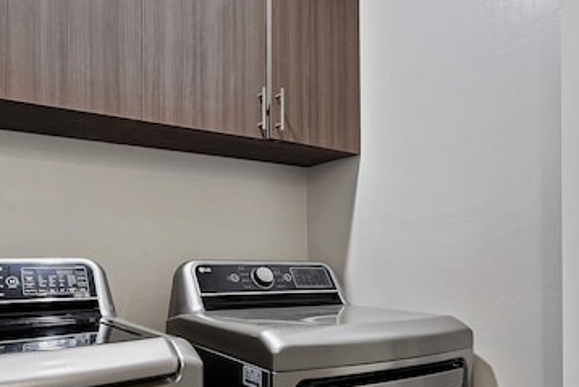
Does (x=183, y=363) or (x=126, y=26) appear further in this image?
(x=126, y=26)

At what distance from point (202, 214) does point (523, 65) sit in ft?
3.58

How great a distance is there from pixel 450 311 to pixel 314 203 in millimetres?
747

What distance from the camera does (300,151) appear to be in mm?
1766

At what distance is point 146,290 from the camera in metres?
1.58

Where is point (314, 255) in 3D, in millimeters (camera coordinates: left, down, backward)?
(-100, 263, -2004)

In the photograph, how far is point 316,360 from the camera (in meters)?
1.04

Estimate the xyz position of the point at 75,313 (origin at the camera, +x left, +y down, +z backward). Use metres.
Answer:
(0.56, 0.31, -1.17)

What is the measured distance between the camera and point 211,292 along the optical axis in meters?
1.47

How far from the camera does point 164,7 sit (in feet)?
4.64

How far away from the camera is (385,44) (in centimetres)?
178

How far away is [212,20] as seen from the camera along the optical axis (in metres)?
1.51

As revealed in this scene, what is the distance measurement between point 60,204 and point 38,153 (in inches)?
6.8

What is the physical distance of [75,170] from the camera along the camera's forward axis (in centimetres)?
151

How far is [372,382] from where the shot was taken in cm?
112

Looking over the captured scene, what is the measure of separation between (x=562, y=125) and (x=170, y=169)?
117cm

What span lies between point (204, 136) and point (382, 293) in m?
0.81

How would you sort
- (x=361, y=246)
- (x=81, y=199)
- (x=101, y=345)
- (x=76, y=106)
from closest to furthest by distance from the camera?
(x=101, y=345) → (x=76, y=106) → (x=81, y=199) → (x=361, y=246)

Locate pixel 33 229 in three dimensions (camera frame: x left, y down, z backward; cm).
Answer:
(79, 11, -140)

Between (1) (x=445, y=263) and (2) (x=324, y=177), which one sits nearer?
(1) (x=445, y=263)

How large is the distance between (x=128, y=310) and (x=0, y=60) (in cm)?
83

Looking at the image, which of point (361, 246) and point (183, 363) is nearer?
point (183, 363)

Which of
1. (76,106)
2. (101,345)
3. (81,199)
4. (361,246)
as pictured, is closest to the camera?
(101,345)
